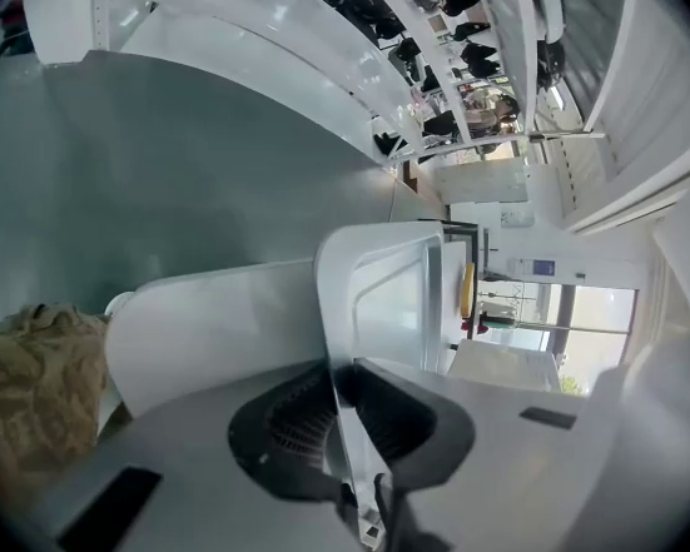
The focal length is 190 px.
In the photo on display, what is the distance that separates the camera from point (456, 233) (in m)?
1.365

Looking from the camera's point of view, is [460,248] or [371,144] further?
[371,144]

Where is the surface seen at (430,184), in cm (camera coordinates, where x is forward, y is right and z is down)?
(300.7, 153.2, -162.4)

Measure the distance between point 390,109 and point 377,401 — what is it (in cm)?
143.9

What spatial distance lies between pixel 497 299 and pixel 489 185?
2.315 metres

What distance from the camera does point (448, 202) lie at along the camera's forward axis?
139.80 inches

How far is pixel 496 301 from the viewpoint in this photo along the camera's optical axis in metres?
3.326

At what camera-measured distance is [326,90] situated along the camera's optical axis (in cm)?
117.3

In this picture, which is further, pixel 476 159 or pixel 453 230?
pixel 476 159

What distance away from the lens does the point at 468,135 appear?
0.955 metres

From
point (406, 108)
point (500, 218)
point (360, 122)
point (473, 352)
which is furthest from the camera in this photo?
point (500, 218)

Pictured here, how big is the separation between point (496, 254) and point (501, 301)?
96.1cm

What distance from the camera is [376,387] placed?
85mm

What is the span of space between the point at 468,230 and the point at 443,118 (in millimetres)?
1194

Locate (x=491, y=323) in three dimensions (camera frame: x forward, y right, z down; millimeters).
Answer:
(3242, 2950, 990)

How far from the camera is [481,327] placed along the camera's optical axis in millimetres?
3389

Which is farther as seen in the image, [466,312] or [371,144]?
[371,144]

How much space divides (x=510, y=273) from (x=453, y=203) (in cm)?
185.5

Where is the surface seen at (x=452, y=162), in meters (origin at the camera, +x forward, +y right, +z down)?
(3.500, 2.431, -2.530)

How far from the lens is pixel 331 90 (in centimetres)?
121.6

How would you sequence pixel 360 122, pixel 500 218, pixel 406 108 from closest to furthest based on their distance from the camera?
pixel 406 108, pixel 360 122, pixel 500 218

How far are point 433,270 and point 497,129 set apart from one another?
5.585ft

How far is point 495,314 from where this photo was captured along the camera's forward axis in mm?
3294
